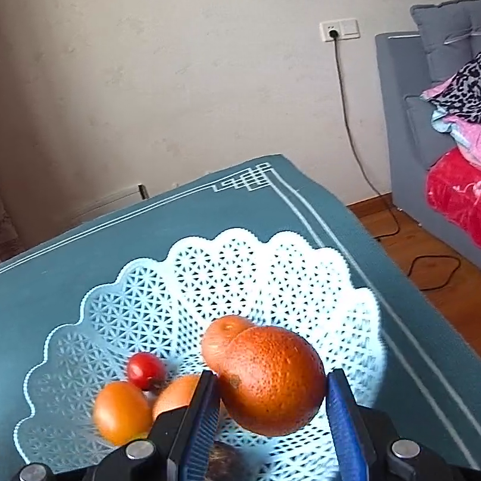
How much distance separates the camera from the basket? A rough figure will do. approximately 27 centimetres
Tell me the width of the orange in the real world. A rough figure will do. approximately 3 centimetres
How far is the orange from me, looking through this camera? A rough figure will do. approximately 11 centimetres
